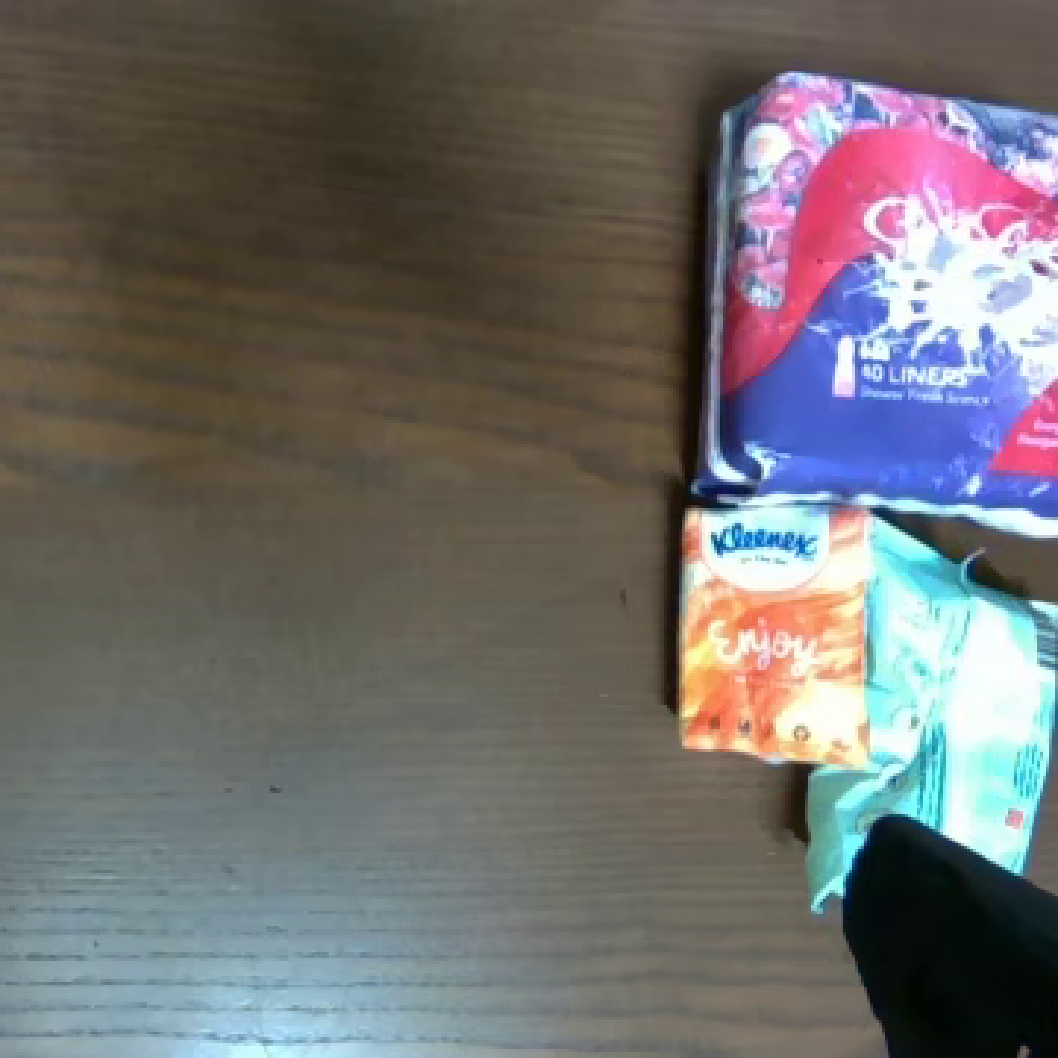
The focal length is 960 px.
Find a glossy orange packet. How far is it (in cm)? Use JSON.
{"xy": [777, 559], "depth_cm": 28.1}
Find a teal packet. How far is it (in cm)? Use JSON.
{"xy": [959, 642], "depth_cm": 28.6}
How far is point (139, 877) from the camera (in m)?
0.278
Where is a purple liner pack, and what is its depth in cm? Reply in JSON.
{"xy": [927, 307], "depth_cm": 26.4}
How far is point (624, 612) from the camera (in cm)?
30.7
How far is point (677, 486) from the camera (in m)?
0.313
